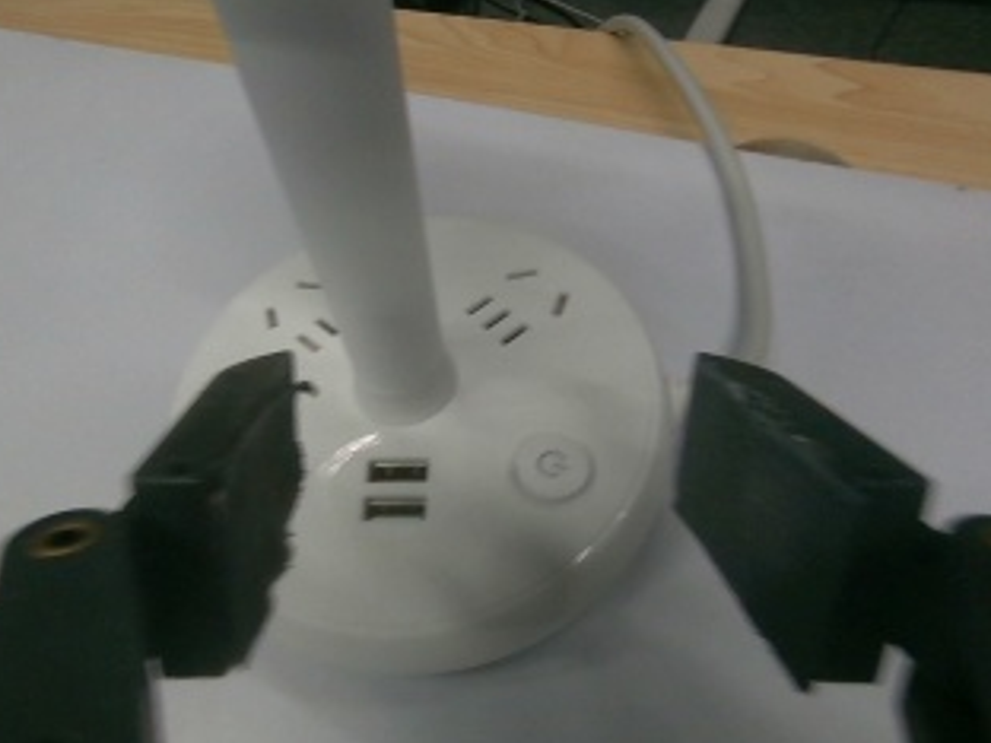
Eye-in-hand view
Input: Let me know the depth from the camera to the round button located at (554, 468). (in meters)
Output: 0.142
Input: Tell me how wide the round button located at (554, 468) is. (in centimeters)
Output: 1.5
